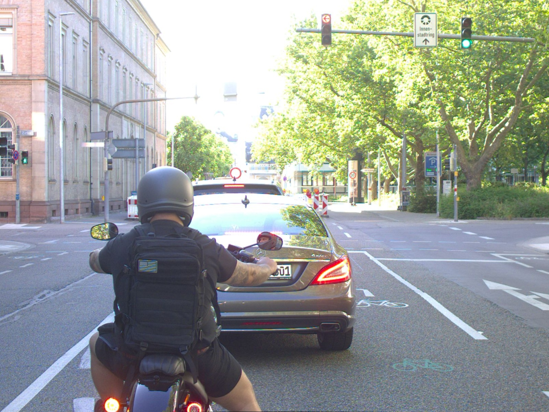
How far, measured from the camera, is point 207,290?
491 cm

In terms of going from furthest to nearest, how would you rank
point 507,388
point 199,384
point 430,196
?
point 430,196 → point 507,388 → point 199,384

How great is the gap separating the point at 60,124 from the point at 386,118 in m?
30.1

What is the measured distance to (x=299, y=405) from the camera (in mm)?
8146

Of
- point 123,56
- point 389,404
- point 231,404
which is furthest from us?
point 123,56

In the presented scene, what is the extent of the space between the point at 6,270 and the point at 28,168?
87.7 ft

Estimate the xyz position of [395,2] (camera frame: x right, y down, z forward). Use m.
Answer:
(5.96, -9.95, 57.97)

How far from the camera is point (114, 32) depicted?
6303 cm

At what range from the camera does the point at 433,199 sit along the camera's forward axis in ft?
234

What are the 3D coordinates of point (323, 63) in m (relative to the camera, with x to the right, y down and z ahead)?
(3.12, -9.07, 75.09)

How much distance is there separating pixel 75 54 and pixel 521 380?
46488mm

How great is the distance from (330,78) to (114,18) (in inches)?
721

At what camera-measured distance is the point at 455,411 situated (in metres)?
8.06

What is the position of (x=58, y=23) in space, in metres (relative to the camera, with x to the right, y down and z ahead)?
(-9.02, -7.60, 49.21)

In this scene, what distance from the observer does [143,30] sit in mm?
76372

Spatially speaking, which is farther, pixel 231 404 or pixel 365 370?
pixel 365 370

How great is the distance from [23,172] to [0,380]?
40.2 meters

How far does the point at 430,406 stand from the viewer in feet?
26.8

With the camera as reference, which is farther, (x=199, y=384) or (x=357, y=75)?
(x=357, y=75)

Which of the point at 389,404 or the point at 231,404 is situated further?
the point at 389,404

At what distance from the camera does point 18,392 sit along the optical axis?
877 cm

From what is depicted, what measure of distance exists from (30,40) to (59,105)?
295cm

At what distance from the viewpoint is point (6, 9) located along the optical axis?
48296 mm
